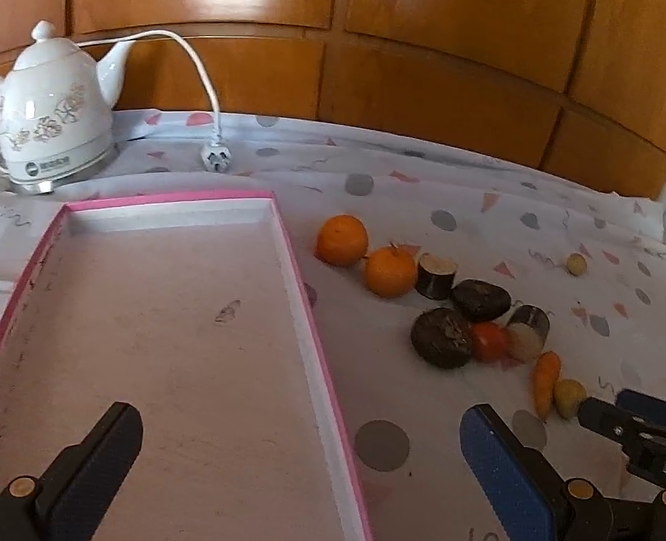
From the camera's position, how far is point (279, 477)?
161 millimetres

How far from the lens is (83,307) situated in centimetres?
21.8

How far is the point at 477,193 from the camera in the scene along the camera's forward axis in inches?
16.68

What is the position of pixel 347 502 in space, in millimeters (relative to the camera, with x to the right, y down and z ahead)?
(8, 99, 142)

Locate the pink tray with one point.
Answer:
(304, 288)

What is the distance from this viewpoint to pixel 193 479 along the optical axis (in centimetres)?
15.1

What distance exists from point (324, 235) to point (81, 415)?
0.212m

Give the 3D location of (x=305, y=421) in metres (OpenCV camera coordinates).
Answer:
(-0.014, 0.079, 0.188)

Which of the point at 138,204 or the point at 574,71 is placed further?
the point at 574,71

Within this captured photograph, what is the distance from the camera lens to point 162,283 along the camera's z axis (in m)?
0.249

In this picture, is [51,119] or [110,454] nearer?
[110,454]

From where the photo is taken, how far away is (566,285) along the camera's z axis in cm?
36.4

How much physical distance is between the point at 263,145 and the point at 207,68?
0.460 feet

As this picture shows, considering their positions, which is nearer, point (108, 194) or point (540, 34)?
point (108, 194)

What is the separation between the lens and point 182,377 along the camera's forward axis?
195 millimetres

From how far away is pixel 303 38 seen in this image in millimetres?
446

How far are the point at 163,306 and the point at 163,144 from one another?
0.304 metres

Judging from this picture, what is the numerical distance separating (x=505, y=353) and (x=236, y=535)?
0.221 meters
